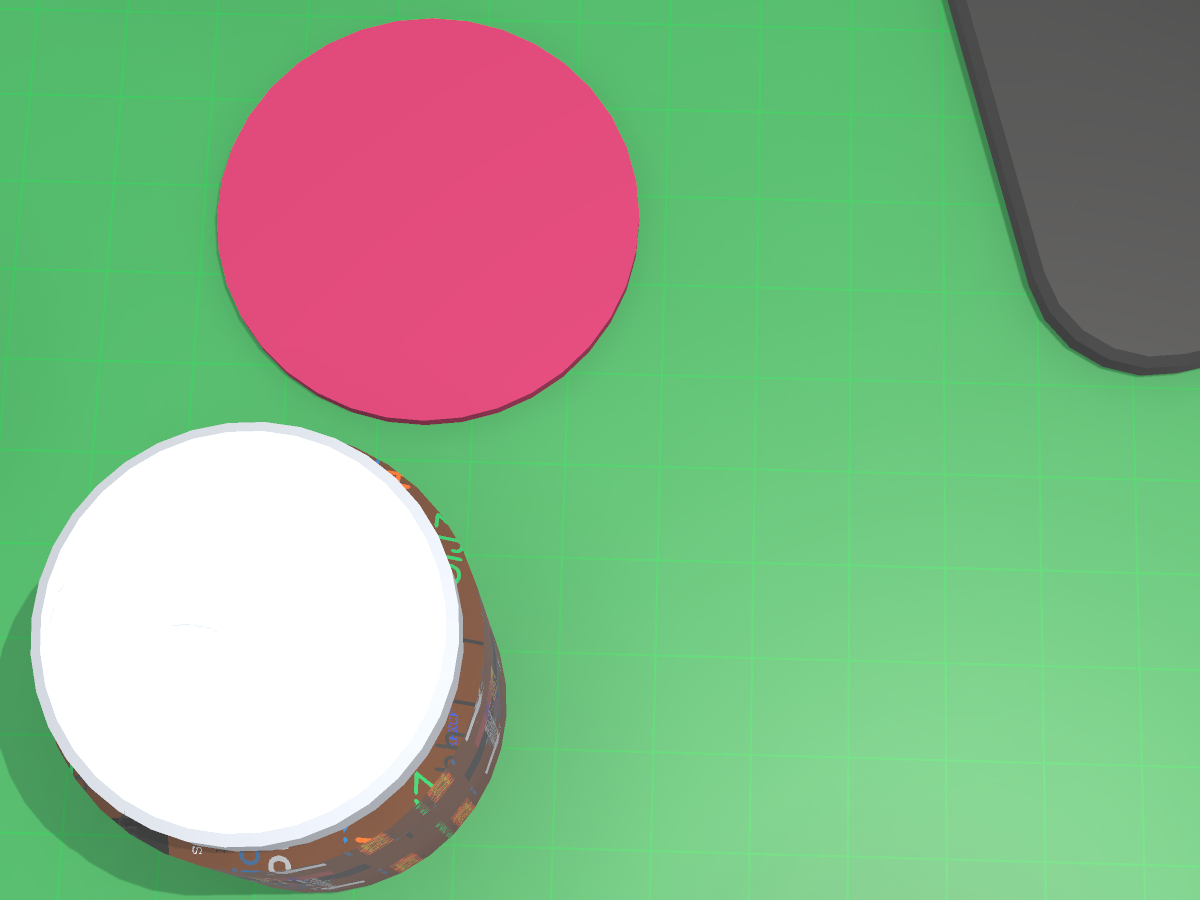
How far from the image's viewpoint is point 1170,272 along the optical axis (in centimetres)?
49.0

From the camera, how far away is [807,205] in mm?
504

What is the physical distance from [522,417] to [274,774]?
14.3 centimetres

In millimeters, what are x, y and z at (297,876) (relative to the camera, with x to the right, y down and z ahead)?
(-52, 74, 404)

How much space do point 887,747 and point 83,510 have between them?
0.181 m

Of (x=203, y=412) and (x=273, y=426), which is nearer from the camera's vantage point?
(x=273, y=426)

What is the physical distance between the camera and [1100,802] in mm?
475

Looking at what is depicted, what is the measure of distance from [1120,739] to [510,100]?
0.612 ft

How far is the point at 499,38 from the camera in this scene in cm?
50.9

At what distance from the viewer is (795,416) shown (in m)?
0.493

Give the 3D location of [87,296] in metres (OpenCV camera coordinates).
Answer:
(-0.110, -0.033, 0.500)

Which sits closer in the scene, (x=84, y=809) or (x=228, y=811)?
(x=228, y=811)

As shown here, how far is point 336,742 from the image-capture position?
369mm

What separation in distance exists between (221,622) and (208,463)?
0.086ft

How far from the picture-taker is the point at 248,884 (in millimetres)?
472

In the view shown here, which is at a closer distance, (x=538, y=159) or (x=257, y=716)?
(x=257, y=716)

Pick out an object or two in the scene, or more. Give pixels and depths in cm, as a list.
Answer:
- jar (269, 659): 37.2 cm

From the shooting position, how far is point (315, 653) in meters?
0.373
